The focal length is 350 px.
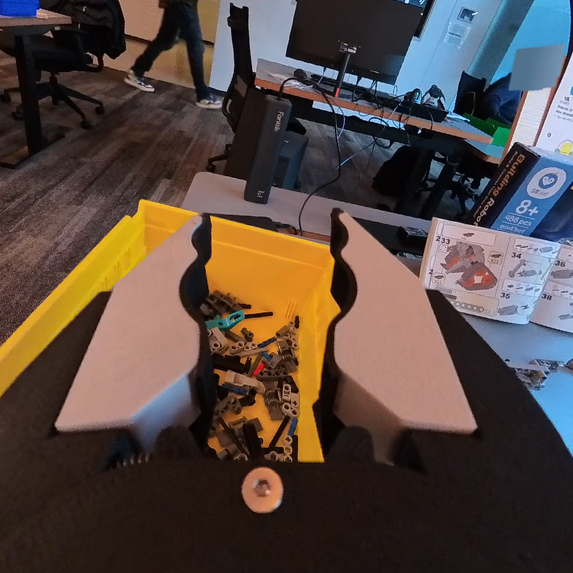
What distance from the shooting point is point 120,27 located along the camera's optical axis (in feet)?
7.268

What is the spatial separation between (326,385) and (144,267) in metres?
0.060

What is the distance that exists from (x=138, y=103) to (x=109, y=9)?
1.108 metres

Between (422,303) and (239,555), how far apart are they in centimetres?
6.5

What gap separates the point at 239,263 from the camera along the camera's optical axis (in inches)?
15.11

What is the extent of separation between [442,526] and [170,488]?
0.123ft

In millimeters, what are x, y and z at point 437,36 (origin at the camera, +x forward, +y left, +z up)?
(3873, -1776, 2962)

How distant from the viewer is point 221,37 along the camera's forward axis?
12.191 ft

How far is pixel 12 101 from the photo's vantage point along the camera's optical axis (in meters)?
2.397

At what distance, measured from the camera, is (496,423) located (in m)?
0.067

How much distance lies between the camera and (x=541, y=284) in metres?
0.520

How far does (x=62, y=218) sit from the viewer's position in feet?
5.192

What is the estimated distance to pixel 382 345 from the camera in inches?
3.14

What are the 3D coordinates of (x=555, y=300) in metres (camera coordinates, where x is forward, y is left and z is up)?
(0.543, -0.399, -0.016)

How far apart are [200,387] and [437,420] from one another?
46 millimetres

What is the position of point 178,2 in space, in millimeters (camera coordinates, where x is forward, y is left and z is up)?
(2757, 945, 2495)

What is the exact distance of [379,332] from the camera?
8.3 centimetres
